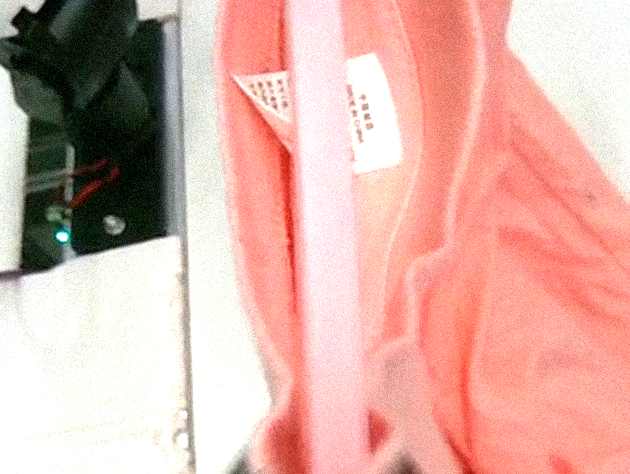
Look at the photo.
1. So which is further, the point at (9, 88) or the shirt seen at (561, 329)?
Seen from the camera, of the point at (9, 88) and the shirt seen at (561, 329) the further one is the point at (9, 88).
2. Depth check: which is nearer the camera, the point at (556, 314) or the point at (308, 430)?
Of the point at (308, 430) and the point at (556, 314), the one nearer the lens is the point at (308, 430).
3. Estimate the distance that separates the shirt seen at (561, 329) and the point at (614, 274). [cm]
The point at (614, 274) lies at a distance from the shirt seen at (561, 329) of about 5.3 cm.
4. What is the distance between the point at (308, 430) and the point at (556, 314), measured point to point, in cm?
The point at (308, 430) and the point at (556, 314) sit about 37.3 cm from each other.
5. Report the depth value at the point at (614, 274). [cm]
The point at (614, 274) appears at a camera distance of 46.5 cm.
